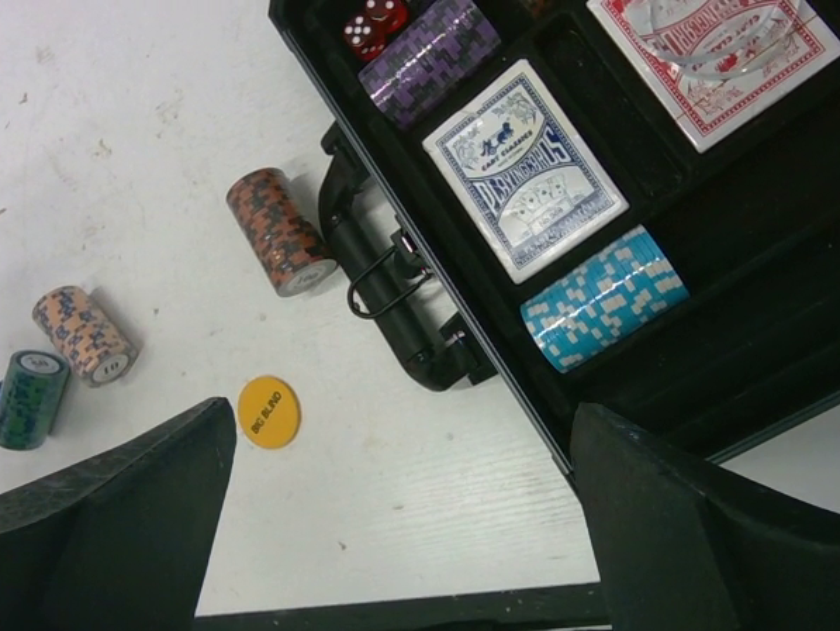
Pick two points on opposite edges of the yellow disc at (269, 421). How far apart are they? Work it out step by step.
Physical size: about 4.8 cm
Edge pixels: (269, 376), (269, 448)
Size in pixels = 448 - 376 = 72 px
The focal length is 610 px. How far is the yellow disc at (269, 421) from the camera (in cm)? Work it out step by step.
Distance = focal length * physical size / size in pixels = 610 * 4.8 / 72 = 40.7 cm
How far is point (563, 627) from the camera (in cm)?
34.5
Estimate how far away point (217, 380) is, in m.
0.421
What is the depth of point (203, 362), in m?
0.424
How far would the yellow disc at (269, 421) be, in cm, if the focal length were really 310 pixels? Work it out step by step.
Distance = focal length * physical size / size in pixels = 310 * 4.8 / 72 = 20.7 cm
